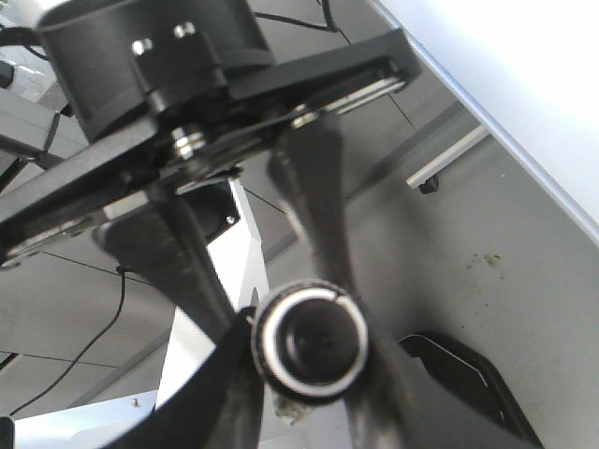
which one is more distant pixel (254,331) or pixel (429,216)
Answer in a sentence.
Checking pixel (254,331) against pixel (429,216), the farther from the camera turns out to be pixel (429,216).
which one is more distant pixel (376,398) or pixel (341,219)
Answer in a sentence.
Checking pixel (376,398) against pixel (341,219), the farther from the camera turns out to be pixel (341,219).
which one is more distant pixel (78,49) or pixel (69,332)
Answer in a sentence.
Checking pixel (78,49) against pixel (69,332), the farther from the camera turns out to be pixel (69,332).
